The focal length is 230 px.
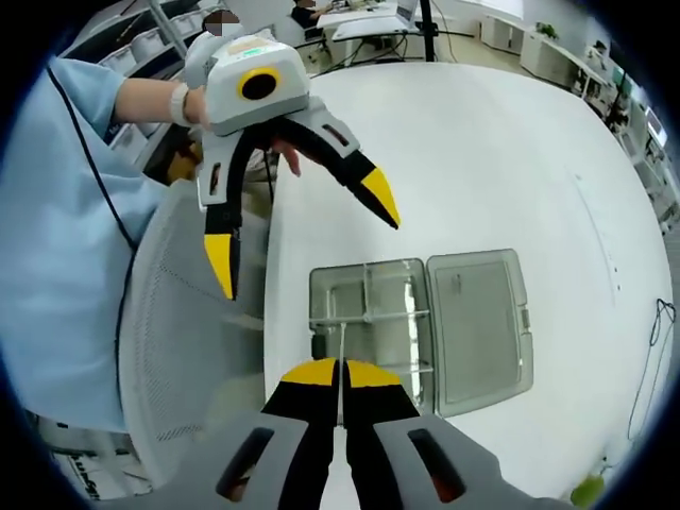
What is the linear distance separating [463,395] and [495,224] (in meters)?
0.212

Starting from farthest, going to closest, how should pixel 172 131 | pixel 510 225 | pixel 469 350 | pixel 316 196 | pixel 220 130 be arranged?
pixel 172 131 > pixel 316 196 > pixel 510 225 > pixel 469 350 > pixel 220 130

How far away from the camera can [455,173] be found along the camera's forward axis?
282 mm

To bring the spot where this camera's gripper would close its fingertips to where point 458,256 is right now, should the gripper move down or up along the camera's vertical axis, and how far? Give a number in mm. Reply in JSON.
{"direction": "up", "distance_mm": 65}

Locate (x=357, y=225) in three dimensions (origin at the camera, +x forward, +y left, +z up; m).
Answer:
(0.285, -0.021, 0.044)

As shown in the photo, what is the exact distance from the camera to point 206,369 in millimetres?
230

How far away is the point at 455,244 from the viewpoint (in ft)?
0.812

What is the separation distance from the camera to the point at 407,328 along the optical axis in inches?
8.96

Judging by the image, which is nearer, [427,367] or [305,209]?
[427,367]

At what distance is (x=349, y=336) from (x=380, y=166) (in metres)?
0.242

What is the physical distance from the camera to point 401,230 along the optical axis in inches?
10.63

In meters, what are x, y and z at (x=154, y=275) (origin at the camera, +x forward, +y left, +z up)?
(0.190, 0.211, -0.018)

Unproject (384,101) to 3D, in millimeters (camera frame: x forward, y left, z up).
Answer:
(377, -90, 330)

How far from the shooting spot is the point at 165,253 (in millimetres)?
202

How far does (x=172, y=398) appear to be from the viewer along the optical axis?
170 millimetres

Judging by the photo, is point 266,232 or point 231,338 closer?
point 231,338

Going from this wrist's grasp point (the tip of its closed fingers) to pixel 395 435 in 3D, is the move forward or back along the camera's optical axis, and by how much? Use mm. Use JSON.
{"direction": "back", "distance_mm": 78}

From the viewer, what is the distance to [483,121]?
30.9 cm

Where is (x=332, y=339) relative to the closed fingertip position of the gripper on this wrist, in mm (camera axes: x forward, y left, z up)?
(116, 14, -27)

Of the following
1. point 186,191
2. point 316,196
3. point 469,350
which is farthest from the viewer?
point 316,196

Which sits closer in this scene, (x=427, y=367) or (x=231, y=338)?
(x=427, y=367)

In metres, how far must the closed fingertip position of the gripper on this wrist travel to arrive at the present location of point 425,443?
0.083

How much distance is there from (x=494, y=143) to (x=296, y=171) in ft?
1.117

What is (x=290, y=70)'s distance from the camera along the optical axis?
99 mm

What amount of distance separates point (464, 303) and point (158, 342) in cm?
34.0

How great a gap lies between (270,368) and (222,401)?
9.5 centimetres

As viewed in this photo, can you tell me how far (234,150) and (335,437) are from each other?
29.7 centimetres
